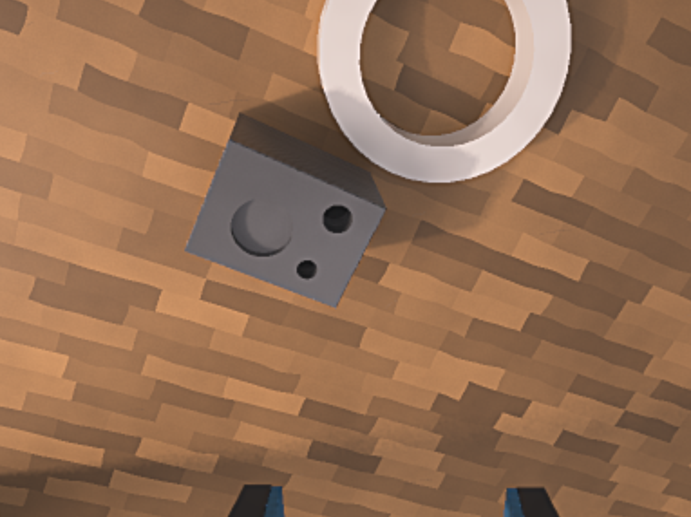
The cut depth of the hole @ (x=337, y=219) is 19 mm.
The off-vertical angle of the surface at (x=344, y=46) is 90°.
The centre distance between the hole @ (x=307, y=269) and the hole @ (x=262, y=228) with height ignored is 25 mm.
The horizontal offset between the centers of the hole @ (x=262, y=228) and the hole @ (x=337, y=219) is 30 mm.
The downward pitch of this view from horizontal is 67°.
